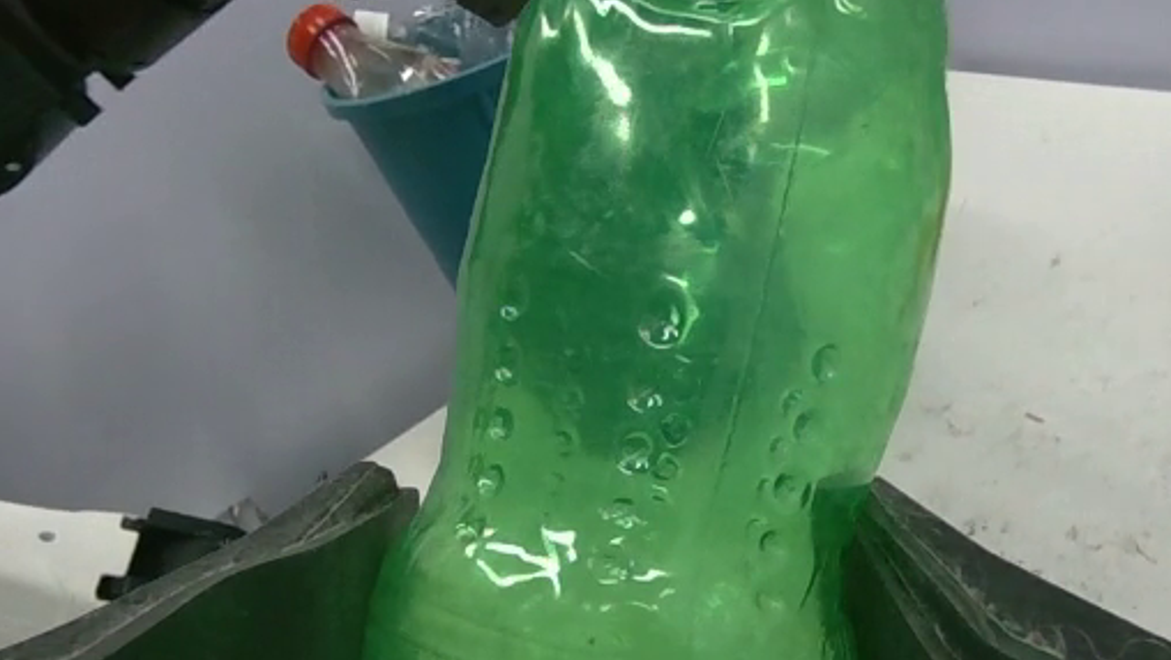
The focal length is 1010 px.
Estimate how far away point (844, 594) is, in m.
0.12
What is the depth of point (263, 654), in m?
0.09
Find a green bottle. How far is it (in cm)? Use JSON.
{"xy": [609, 656], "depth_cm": 10.6}
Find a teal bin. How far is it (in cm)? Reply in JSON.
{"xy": [420, 128], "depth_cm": 49.3}
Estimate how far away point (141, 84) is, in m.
0.65
